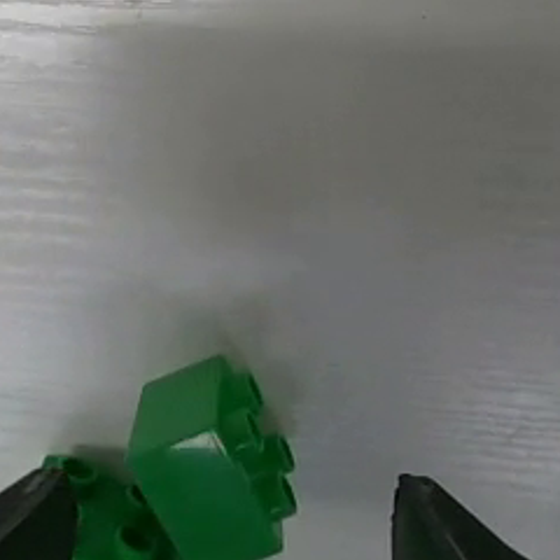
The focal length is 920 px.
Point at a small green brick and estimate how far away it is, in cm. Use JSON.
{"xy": [211, 470], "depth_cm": 17.1}
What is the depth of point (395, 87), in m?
0.169
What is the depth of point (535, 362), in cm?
19.4
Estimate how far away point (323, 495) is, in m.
0.210
